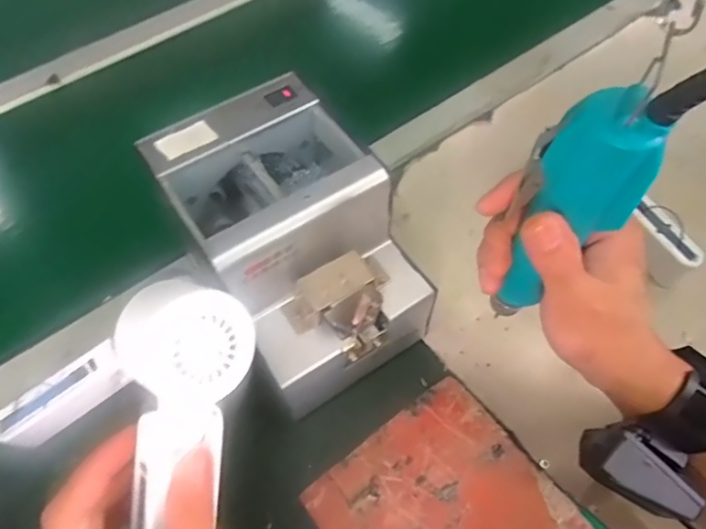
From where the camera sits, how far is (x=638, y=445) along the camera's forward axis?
0.315m

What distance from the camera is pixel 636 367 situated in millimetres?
306

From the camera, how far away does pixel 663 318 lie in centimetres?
43.5

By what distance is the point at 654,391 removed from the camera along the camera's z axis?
310 mm

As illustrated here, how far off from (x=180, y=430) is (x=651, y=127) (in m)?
0.258

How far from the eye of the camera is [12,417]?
363 millimetres

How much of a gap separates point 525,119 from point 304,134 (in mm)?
247

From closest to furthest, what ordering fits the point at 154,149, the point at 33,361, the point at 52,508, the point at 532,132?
the point at 52,508 → the point at 154,149 → the point at 33,361 → the point at 532,132

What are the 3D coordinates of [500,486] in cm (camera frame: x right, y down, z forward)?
(9.1, 13.7, 33.8)

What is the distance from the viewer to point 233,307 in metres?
0.275

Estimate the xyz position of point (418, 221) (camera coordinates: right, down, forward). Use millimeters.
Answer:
(58, -38, 493)

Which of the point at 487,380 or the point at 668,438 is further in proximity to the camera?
the point at 487,380

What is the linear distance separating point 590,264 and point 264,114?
224 millimetres

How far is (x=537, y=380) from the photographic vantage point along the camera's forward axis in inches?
16.43

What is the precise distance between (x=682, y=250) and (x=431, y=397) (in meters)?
0.233

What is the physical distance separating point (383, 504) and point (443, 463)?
46 millimetres

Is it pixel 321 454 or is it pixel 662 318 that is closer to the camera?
pixel 321 454

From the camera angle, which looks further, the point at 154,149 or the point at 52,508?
the point at 154,149

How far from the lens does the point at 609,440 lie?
0.318m

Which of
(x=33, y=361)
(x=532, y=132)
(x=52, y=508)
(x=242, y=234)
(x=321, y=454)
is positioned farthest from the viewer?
(x=532, y=132)

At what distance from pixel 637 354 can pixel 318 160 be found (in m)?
0.251

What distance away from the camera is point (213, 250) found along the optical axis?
309mm

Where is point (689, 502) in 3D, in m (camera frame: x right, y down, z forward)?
(0.193, 0.137, 0.318)
